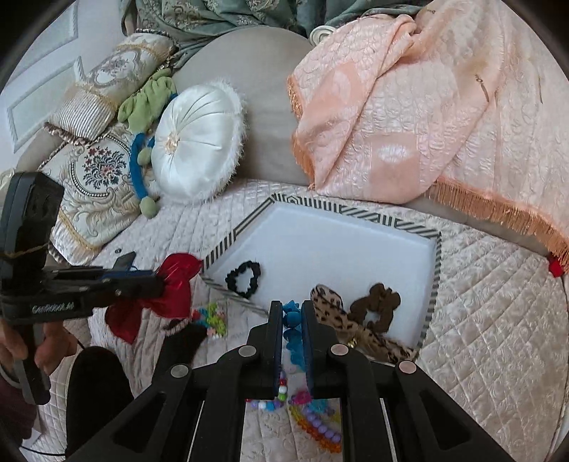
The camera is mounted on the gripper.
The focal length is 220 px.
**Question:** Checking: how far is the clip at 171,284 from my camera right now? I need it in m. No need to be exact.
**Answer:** Approx. 0.16 m.

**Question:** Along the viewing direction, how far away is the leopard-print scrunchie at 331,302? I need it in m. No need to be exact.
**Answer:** Approx. 0.23 m.

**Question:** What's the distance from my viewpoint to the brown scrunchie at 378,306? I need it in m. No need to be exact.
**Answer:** Approx. 0.23 m.

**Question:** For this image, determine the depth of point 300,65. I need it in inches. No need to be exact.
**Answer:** Approx. 16 in.

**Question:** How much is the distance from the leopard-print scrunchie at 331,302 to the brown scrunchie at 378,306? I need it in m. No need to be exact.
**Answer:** Approx. 0.06 m.

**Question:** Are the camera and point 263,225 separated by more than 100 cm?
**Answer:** No.

